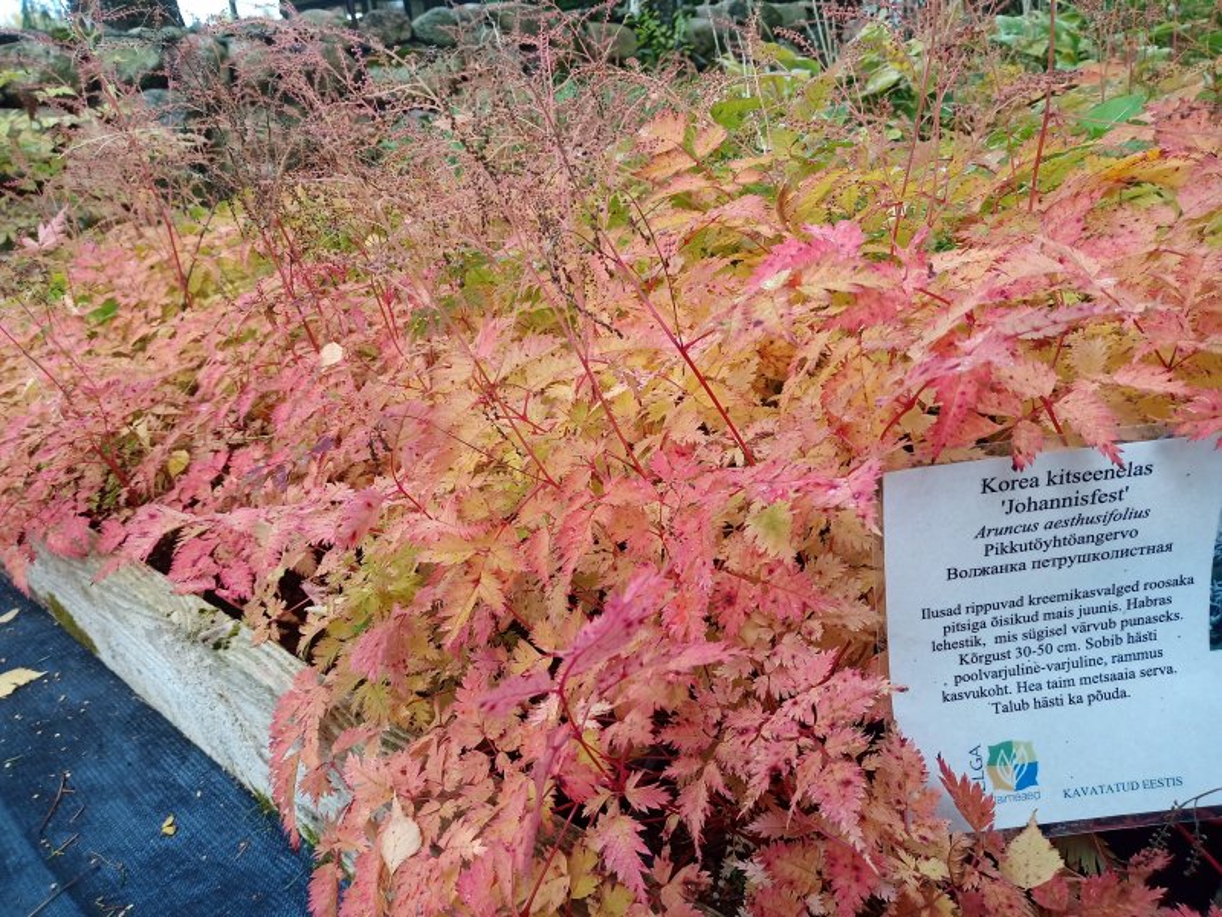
Tell which is farther away: the weathered wooden plank or the pink leaf at 622,850. Answer in JSON. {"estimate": "weathered wooden plank"}
Tell which is farther away: the surface at 8,474 or the surface at 1164,479. Answer in JSON. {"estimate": "surface at 8,474"}
Tell which is farther away: the dry fallen leaf at 399,838 or the surface at 255,190. Answer in JSON. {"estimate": "surface at 255,190"}
The surface at 1154,578 is how far from the camera (inches)? No need to be exact. Answer in JSON. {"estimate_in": 25}
how far apart the dry fallen leaf at 399,838 and the weathered wooden plank at 176,659
In inches, please. No need to be exact. Answer in JSON. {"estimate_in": 19}
